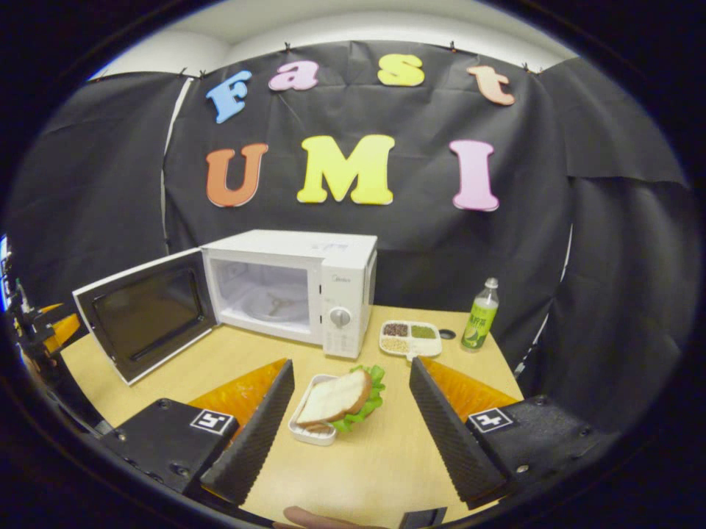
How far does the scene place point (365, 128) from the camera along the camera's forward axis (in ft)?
2.396

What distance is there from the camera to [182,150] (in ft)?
2.277

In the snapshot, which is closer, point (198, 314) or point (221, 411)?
point (221, 411)

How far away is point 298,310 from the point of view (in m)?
0.645

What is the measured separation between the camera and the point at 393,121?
2.295 ft

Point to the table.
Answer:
[385, 469]

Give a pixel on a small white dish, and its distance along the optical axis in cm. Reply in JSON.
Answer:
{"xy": [312, 430], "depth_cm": 25.4}

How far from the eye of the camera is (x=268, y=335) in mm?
562

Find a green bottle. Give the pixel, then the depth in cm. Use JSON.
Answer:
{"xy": [481, 319], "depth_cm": 46.7}

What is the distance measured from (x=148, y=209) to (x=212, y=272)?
2.083ft

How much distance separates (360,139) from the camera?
0.747 meters

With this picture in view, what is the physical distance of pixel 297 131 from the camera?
77.9cm

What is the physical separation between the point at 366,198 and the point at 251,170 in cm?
48.4

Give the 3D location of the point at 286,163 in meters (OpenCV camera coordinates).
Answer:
(-0.255, -0.449, 0.810)

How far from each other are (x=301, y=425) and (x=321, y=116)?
1.048 metres

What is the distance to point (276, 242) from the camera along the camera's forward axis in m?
0.608

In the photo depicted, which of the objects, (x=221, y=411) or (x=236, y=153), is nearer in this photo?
(x=221, y=411)

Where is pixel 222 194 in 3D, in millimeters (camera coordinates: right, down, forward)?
(-534, -333, 818)

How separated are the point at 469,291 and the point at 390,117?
2.570 ft

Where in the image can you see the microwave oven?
[304, 286]

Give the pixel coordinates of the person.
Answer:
(312, 519)

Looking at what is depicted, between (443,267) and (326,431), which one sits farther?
(443,267)
